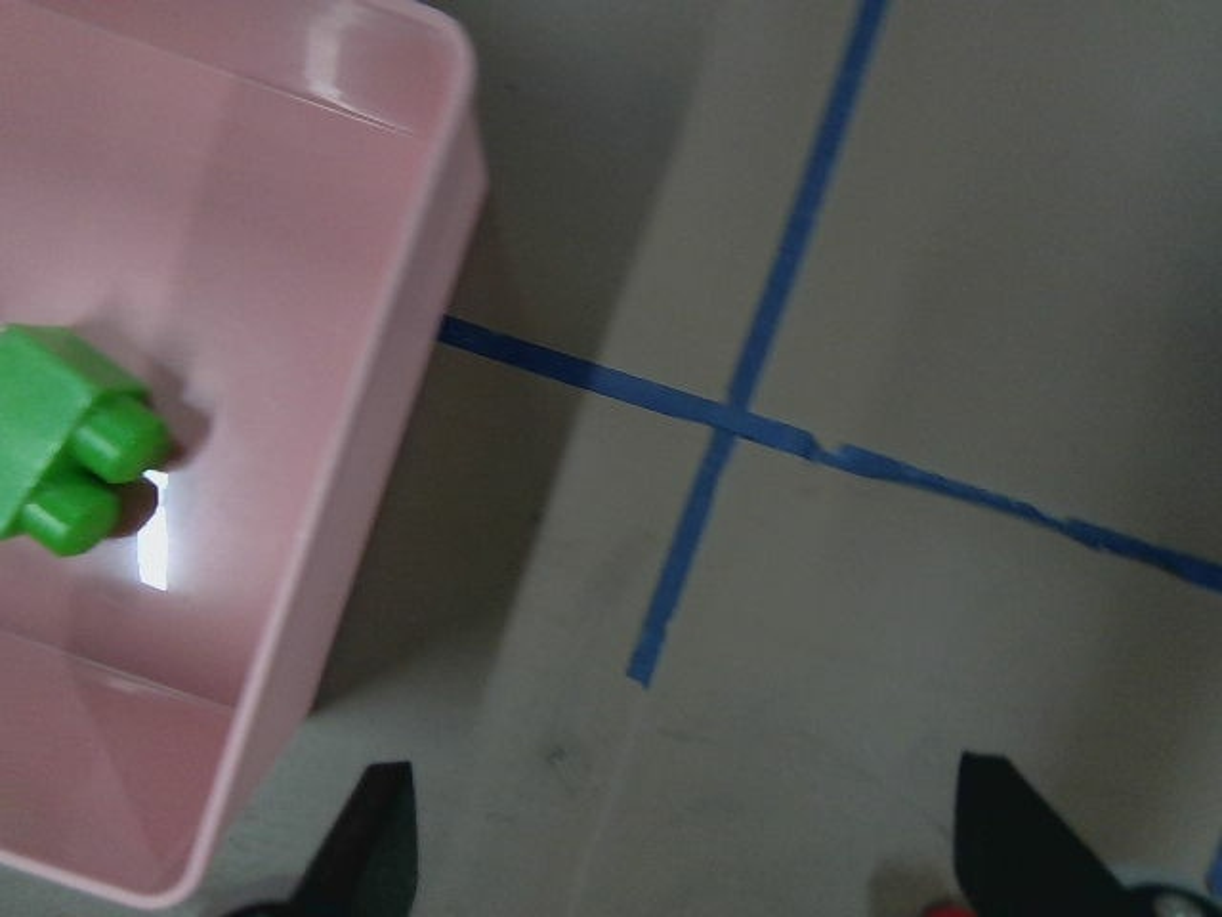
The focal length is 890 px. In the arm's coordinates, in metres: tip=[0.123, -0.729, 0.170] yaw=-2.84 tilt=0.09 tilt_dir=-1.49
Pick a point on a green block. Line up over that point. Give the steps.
Green block: at (83, 434)
Going straight down, the gripper lands at: (639, 605)
Error right in the image ≈ -0.185 m
Error up in the image ≈ 0.067 m
Image right, in the arm's axes = (cos(yaw), sin(yaw)) = (cos(-2.84), sin(-2.84)) = (-0.955, -0.297)
Image up, in the arm's axes = (-sin(yaw), cos(yaw)) = (0.297, -0.955)
Move = error right * image right + error up * image up = -0.185 * (-0.955, -0.297) + 0.067 * (0.297, -0.955) = (0.197, -0.009) m
Goal = tip + move = (0.123, -0.729) + (0.197, -0.009) = (0.320, -0.738) m
Length of the move = sqrt(0.197^2 + (-0.009)^2) = 0.197 m
Lined up to begin with (within 0.02 m)? 0.197 >= 0.02, so no
